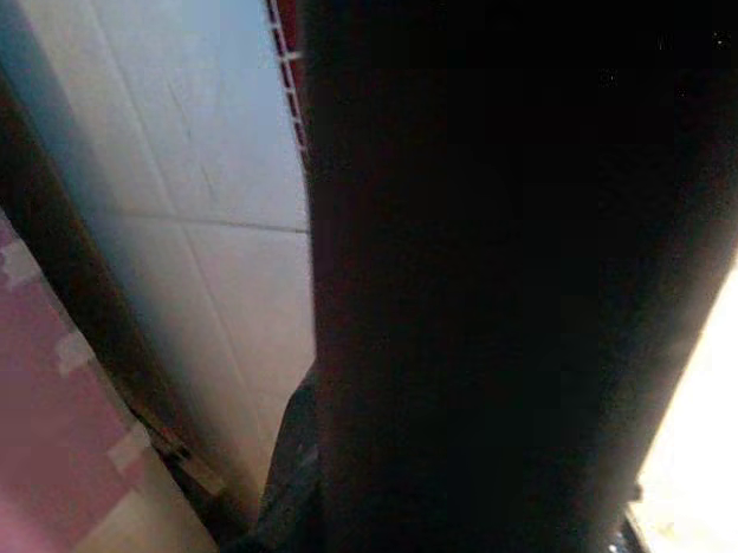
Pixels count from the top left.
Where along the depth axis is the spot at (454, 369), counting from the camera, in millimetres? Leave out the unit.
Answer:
69
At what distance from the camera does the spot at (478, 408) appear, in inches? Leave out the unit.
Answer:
2.7
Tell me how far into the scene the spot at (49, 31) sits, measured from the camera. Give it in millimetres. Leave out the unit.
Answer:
394
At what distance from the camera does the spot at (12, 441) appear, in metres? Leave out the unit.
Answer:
0.427
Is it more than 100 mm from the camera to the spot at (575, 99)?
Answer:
No
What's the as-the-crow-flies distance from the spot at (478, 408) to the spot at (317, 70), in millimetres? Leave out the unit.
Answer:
53
